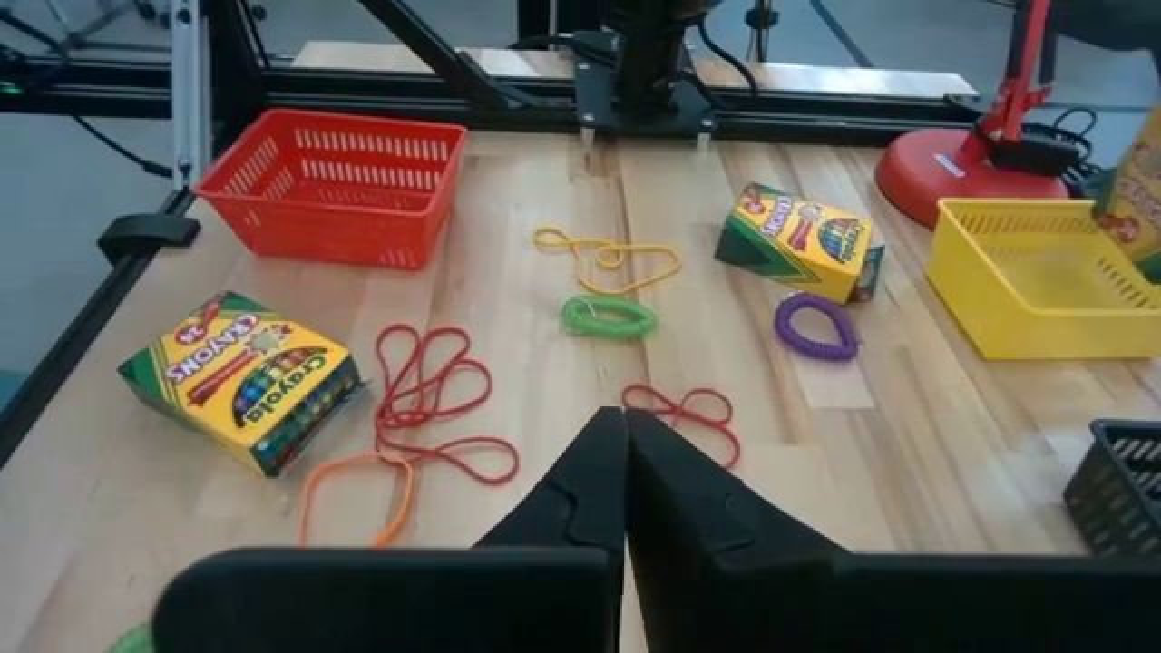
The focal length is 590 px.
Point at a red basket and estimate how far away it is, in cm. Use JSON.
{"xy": [329, 187], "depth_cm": 46.1}
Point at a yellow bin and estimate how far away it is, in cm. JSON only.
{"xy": [1045, 292], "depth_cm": 42.4}
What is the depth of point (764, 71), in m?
0.651
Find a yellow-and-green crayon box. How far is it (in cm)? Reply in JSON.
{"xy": [804, 243], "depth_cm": 41.1}
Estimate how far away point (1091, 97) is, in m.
2.638
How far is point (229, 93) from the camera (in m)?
0.505
